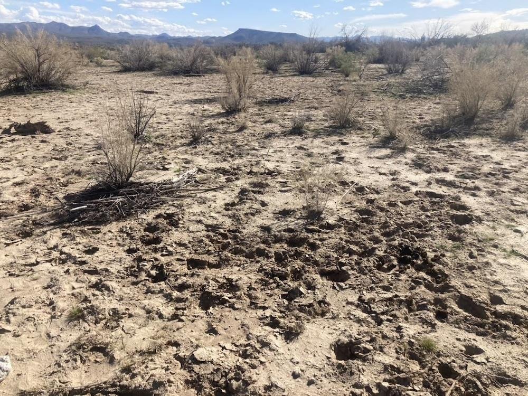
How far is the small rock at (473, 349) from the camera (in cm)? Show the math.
Edges: (464, 352), (484, 350)
Real size ≈ 11.0 cm
Size in the image = sqrt((484 - 464)^2 + (352 - 350)^2) = 20 px
Focal length ≈ 380 px
Depth = focal length * real size / size in the image = 380 * 11.0 / 20 = 209.0 cm
